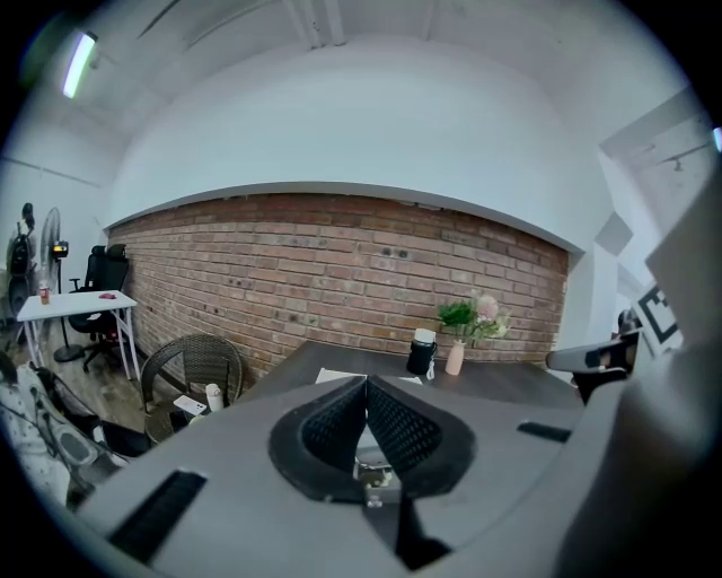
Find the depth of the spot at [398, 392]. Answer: Looks like 8.0 centimeters.
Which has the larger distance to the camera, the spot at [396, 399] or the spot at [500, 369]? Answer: I'd go with the spot at [500, 369].
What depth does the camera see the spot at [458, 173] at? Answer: Roughly 54.6 centimeters.
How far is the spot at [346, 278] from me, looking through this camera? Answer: Around 73.2 centimeters.
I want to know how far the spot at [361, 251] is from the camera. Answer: It's roughly 72.4 centimeters from the lens.
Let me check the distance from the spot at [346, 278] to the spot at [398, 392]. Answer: Somewhere around 66.6 centimeters.
